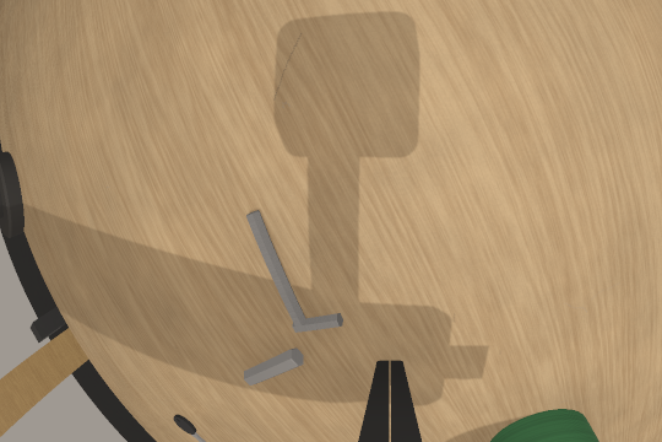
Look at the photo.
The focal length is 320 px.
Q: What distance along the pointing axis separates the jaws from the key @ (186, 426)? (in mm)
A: 32mm more.
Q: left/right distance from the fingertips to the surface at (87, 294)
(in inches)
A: For the surface at (87, 294): 9.2in left.
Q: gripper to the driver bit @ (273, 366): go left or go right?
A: Confirmed: left.
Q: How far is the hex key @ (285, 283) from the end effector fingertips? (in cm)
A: roughly 5.6cm
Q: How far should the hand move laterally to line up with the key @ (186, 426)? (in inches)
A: For the key @ (186, 426): 6.4in left.
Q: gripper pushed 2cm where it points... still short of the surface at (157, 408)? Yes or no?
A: yes
